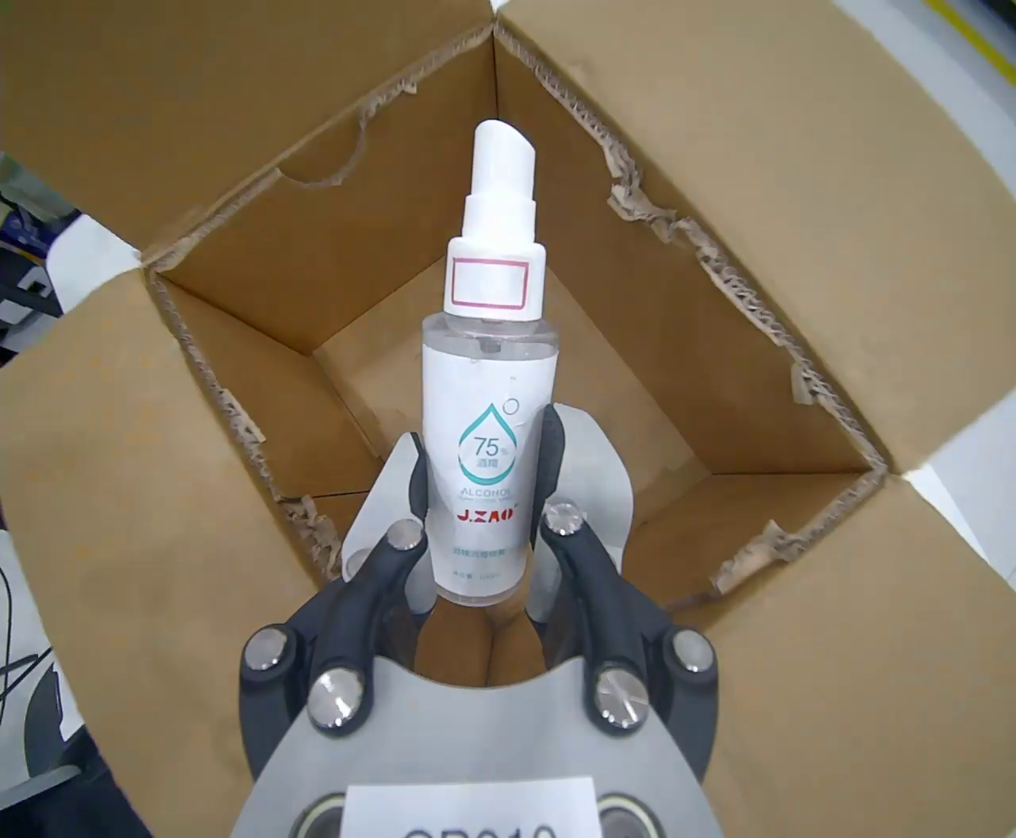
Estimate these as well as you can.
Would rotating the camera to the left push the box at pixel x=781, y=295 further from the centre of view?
yes
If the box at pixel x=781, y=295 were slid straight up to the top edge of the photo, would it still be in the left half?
no
